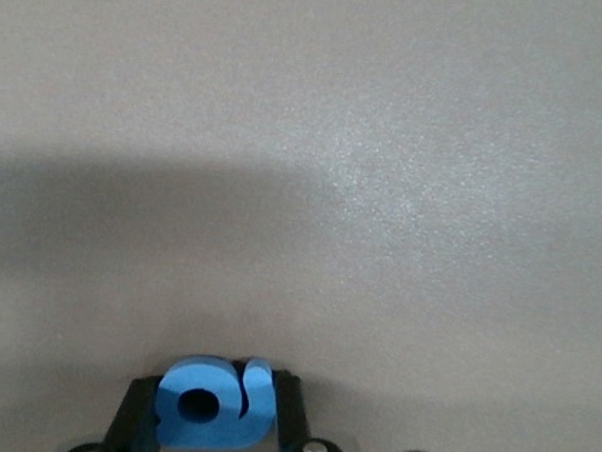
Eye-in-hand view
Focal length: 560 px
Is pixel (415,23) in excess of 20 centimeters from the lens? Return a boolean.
false

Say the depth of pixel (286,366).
around 15.9 centimeters

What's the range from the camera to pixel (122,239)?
around 15.2 centimeters

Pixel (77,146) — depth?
around 14.9 centimeters

